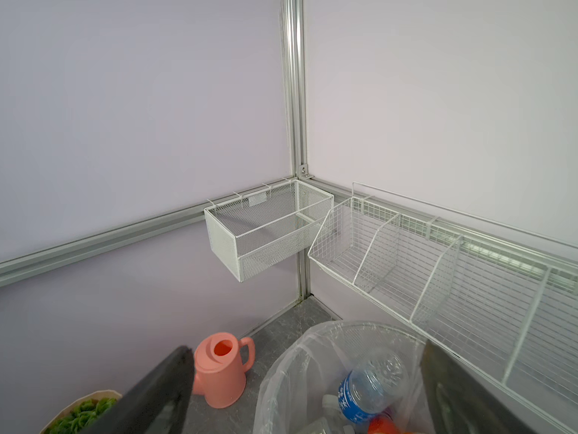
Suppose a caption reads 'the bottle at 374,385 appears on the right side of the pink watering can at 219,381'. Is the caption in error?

no

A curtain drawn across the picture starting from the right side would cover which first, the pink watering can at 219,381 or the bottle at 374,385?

the bottle

